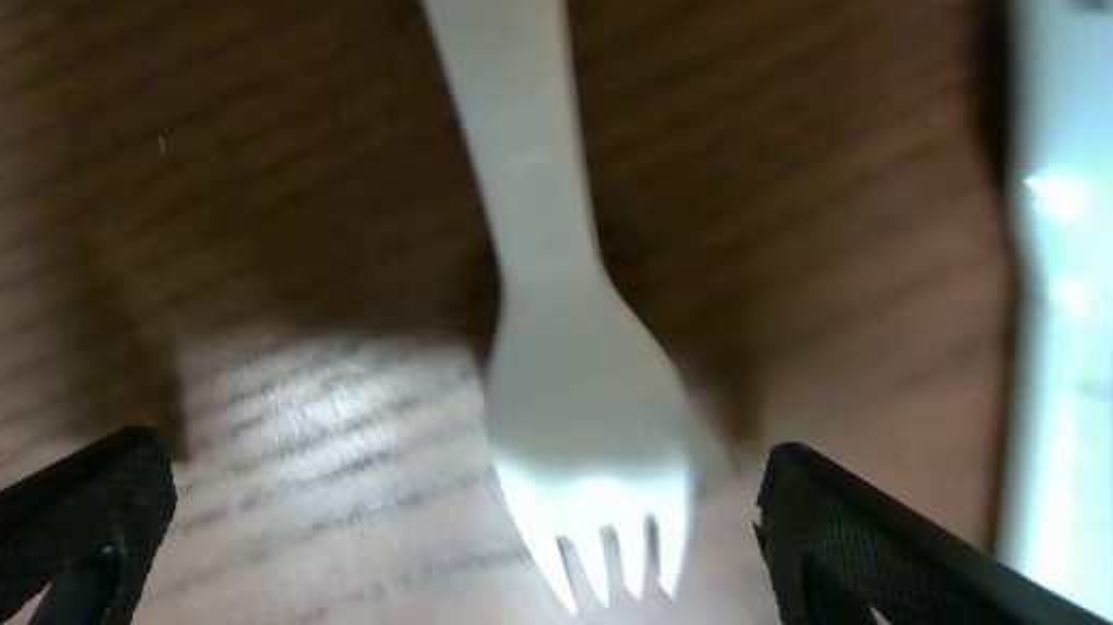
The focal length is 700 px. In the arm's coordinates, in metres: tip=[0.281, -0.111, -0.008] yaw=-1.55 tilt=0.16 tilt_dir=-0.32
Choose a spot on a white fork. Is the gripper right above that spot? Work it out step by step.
White fork: pixel (563, 369)
Going straight down, the gripper lands at: (457, 467)
Gap right in the image ≈ 0.014 m
Gap up in the image ≈ 0.017 m
Image right, in the arm's axes = (cos(yaw), sin(yaw)) = (cos(-1.55), sin(-1.55)) = (0.021, -1.000)
Image up, in the arm's axes = (-sin(yaw), cos(yaw)) = (1.000, 0.021)
Move = gap right * image right + gap up * image up = 0.014 * (0.021, -1.000) + 0.017 * (1.000, 0.021) = (0.017, -0.014) m
Target = tip + move = (0.281, -0.111) + (0.017, -0.014) = (0.298, -0.125) m
Distance to move = sqrt(0.017^2 + (-0.014)^2) = 0.022 m
Lined up (within 0.02 m)? 0.022 >= 0.02, so no
